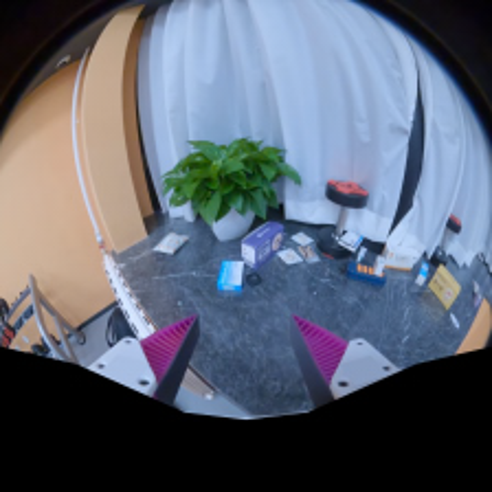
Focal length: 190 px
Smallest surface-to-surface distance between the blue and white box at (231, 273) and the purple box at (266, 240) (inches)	0.6
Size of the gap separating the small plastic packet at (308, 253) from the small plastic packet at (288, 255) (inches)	0.7
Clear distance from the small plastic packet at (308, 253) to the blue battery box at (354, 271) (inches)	4.2
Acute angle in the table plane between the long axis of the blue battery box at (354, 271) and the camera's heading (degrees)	62
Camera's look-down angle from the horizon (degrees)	37
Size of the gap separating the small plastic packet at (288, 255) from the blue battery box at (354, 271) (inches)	6.7
